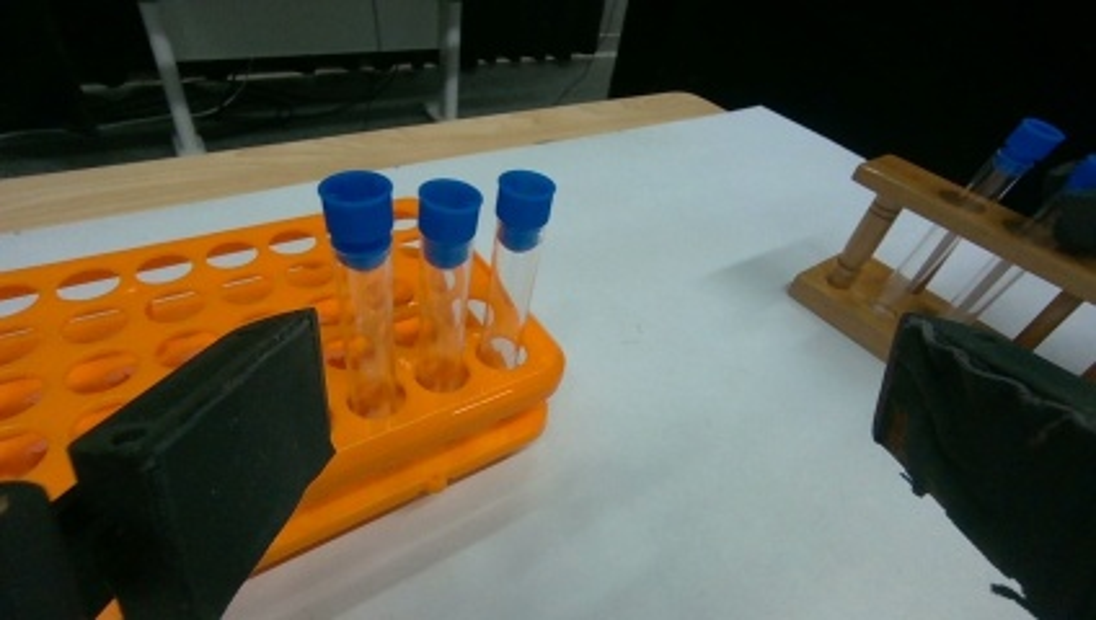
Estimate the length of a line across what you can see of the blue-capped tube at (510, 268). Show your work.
Physical span ≈ 1.3 cm
Edges: (491, 266), (535, 272)
Span in the image = √((535 - 491)² + (272 - 266)²) = 44 px
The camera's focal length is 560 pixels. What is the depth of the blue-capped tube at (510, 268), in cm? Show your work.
Distance = focal length × physical span / span in the image = 560 × 1.3 / 44 = 16.5 cm
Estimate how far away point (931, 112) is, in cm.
86.9
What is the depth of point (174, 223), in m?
0.298
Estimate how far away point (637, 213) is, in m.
0.380
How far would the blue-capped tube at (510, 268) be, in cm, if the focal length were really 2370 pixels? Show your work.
Distance = focal length × physical span / span in the image = 2370 × 1.3 / 44 = 70.0 cm
